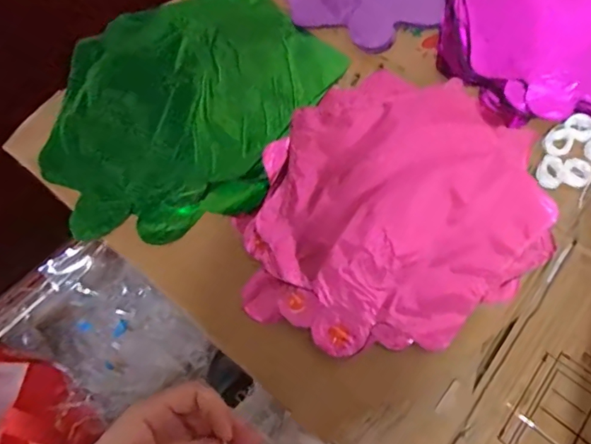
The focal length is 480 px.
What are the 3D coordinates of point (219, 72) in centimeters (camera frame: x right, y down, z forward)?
(-7.6, -15.1, 48.7)

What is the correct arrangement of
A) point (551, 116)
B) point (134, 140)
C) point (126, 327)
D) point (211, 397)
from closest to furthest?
point (211, 397) → point (551, 116) → point (134, 140) → point (126, 327)

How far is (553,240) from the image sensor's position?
1.242ft

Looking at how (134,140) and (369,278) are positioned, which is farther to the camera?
(134,140)

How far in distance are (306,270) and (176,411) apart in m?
0.132

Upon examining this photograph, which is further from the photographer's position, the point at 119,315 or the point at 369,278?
the point at 119,315

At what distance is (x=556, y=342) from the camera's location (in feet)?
1.166

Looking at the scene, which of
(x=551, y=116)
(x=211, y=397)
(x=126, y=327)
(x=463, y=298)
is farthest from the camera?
(x=126, y=327)

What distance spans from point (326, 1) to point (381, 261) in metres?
0.300

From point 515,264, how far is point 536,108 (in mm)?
159

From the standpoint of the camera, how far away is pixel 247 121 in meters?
0.460

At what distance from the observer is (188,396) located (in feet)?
1.107

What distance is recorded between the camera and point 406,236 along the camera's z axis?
0.392 m

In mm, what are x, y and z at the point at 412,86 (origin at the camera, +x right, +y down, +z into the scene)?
(117, -135, 461)

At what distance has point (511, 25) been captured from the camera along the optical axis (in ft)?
1.559

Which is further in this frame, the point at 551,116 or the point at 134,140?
the point at 134,140

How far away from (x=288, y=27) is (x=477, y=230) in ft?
0.957

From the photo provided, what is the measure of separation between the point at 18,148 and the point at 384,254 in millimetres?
375

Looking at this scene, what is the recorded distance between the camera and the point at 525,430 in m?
0.337

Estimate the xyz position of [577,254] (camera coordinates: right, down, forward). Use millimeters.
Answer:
(234, 27, 377)

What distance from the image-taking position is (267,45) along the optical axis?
0.497 m

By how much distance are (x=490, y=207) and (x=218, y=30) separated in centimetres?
33.2

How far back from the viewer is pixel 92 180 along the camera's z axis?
1.498 feet
